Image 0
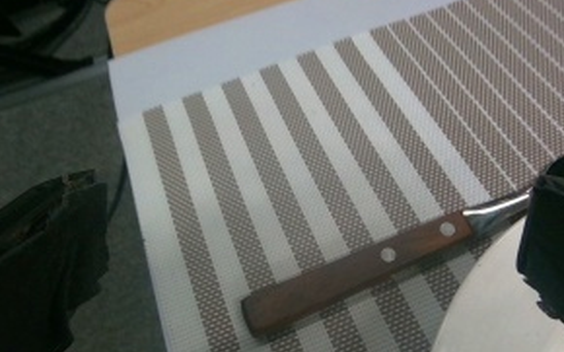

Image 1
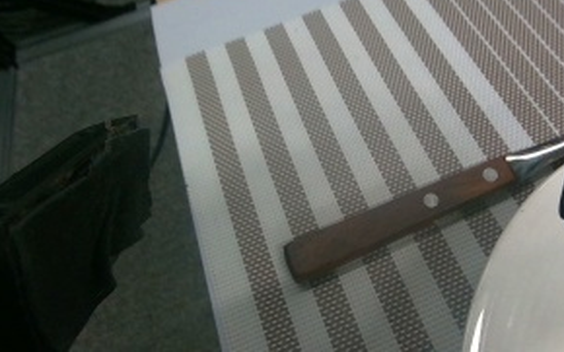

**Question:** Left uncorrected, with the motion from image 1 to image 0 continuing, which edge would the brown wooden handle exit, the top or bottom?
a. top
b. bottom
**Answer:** b

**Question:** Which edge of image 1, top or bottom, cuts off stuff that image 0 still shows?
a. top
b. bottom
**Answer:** a

